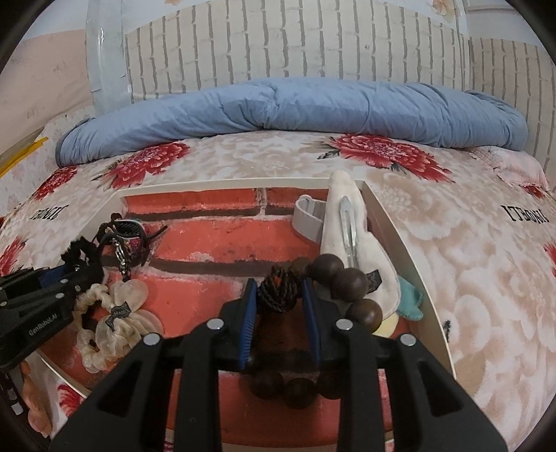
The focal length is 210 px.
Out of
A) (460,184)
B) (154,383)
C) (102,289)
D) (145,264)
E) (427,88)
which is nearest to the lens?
(154,383)

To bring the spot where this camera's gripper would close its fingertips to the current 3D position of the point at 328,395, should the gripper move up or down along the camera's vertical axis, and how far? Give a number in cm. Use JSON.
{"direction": "down", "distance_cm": 4.9}

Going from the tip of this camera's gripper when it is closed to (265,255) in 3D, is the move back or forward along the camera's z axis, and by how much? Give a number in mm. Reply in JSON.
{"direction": "forward", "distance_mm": 58}

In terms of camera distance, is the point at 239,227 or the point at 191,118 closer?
the point at 239,227

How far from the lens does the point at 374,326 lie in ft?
0.298

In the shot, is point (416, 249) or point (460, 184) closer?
point (416, 249)

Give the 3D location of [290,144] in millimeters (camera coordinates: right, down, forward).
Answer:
(25, -178, 433)

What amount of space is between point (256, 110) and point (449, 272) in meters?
0.529

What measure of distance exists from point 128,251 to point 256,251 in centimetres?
12.3

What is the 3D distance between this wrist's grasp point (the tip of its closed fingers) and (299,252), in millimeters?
63

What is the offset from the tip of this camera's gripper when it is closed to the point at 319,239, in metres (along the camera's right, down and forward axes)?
(0.031, -0.028, 0.041)

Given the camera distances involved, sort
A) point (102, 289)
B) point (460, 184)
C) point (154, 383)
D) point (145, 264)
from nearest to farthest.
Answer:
1. point (154, 383)
2. point (102, 289)
3. point (145, 264)
4. point (460, 184)

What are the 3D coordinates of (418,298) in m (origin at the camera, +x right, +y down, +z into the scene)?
(0.092, 0.047, 0.114)

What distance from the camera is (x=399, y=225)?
21.4 cm

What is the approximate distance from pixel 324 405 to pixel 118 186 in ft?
1.523

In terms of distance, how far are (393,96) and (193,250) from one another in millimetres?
634

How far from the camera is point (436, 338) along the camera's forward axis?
91 mm

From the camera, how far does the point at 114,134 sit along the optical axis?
1.655ft

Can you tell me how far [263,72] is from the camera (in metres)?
0.758

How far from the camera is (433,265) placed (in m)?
0.165

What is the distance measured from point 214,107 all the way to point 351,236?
1.726 feet

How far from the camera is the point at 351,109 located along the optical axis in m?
0.464

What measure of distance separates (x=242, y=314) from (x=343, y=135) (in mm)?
532

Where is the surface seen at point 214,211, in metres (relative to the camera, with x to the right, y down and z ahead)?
(-0.075, -0.019, 0.241)

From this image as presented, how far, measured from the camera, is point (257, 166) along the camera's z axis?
13.30 inches

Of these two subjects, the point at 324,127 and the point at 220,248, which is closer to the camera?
the point at 220,248

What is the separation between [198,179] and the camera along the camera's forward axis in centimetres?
31.5
